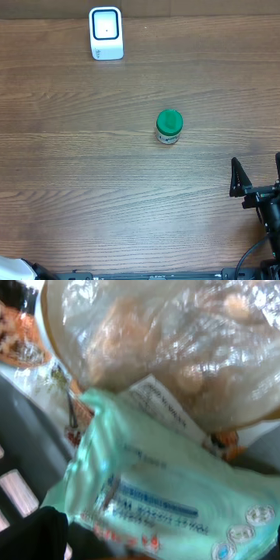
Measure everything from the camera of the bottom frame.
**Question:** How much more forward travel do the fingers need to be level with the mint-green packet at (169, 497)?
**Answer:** around 1.5 centimetres

